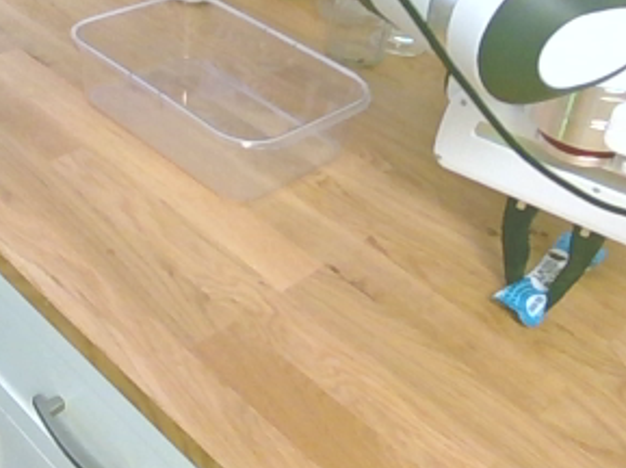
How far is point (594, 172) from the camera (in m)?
0.57
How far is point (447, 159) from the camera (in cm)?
64.5
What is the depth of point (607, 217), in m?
0.57
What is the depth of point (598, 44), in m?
0.44
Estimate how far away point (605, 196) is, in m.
0.57
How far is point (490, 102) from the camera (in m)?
0.59
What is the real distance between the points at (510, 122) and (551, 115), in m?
0.05
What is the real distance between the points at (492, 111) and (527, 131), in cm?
2.7
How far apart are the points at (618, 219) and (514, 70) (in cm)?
19.2
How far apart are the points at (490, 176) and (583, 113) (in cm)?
11.1
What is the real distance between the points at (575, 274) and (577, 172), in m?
0.09
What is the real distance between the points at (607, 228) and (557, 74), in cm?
18.2
